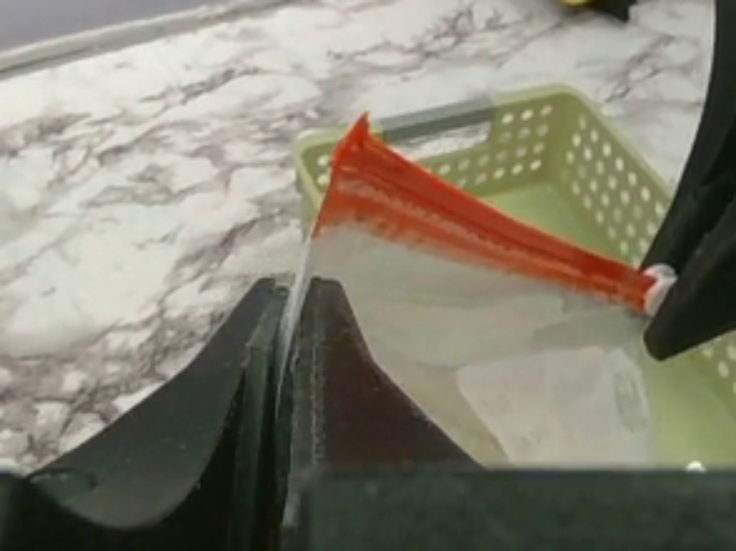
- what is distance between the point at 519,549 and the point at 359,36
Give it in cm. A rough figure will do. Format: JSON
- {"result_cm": 82}
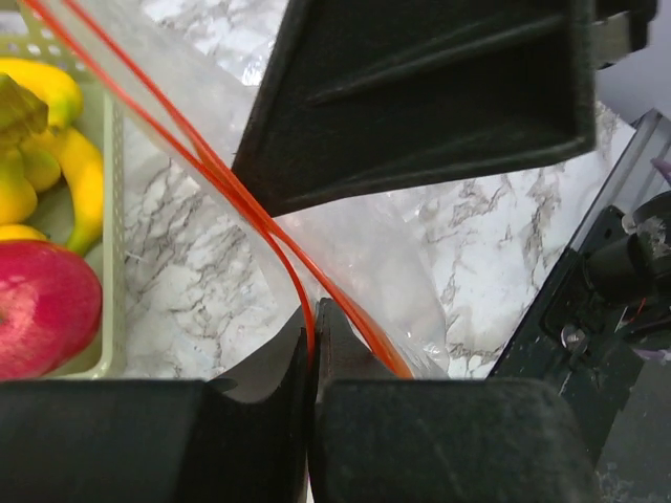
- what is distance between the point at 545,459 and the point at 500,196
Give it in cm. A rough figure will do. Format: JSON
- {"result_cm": 46}
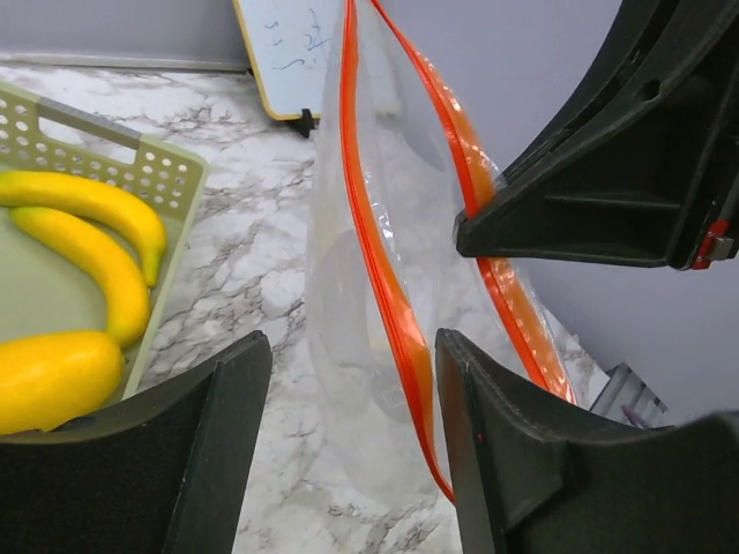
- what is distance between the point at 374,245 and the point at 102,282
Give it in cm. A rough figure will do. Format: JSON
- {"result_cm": 30}
